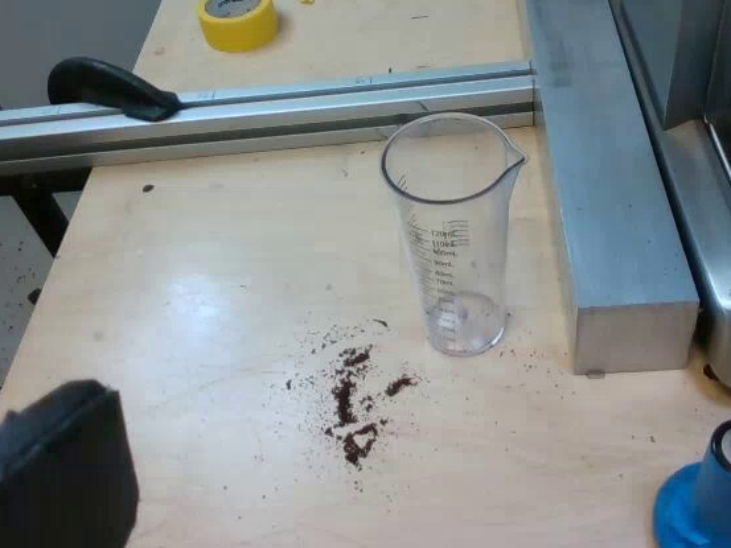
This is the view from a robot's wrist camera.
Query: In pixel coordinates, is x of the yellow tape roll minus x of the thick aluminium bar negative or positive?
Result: Negative.
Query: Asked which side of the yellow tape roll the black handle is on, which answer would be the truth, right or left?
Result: Left.
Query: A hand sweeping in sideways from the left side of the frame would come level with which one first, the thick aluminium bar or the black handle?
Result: The black handle.
